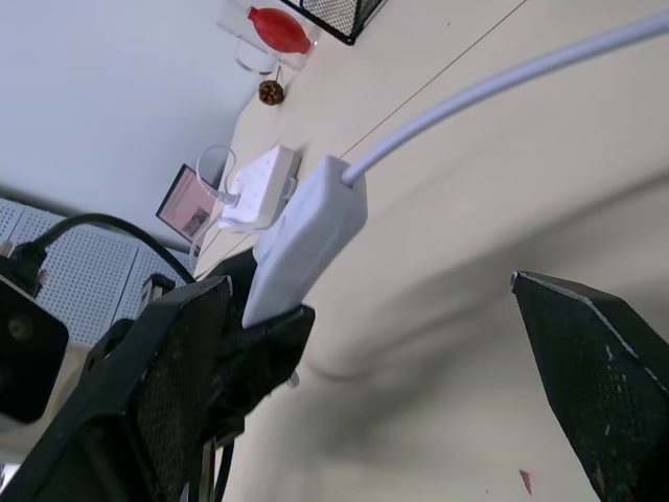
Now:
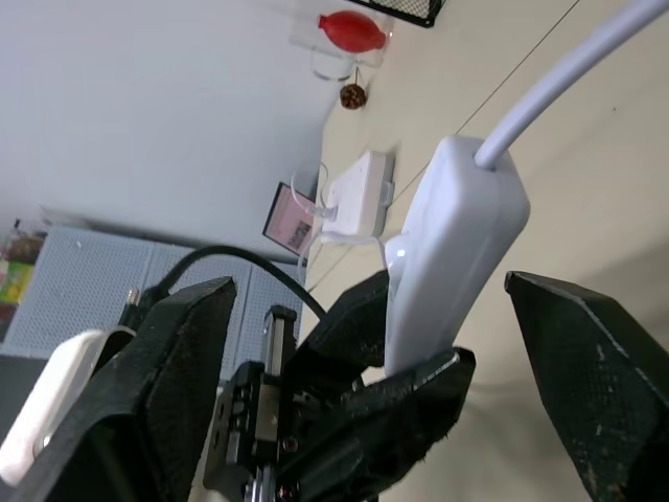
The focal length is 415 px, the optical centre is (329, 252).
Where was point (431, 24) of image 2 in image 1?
[352, 42]
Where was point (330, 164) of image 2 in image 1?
[239, 153]
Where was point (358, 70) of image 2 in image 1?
[280, 68]
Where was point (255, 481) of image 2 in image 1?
hidden
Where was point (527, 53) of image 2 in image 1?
[424, 85]
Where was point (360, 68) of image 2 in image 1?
[282, 67]
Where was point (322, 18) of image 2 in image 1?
[253, 10]
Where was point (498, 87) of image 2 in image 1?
[398, 108]
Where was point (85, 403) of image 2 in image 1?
on the gripper
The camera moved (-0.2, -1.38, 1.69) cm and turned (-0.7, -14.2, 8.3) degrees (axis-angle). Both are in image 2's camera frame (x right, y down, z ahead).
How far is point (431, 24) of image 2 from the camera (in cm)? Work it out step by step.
In image 1: (352, 42)
Lens distortion: small
Corrected for the turn = (352, 42) rotated by (0.7, 14.2, -8.3) degrees = (426, 19)
Disparity in x = 426 − 431 = -5 px, too small to triangulate
Depth by eye ≈ 40.9 cm
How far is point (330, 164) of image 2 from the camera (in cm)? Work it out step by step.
In image 1: (239, 153)
Lens distortion: small
Corrected for the turn = (239, 153) rotated by (0.7, 14.2, -8.3) degrees = (329, 157)
Disparity in y = 157 − 164 = -7 px, too small to triangulate
Depth by eye ≈ 69.3 cm
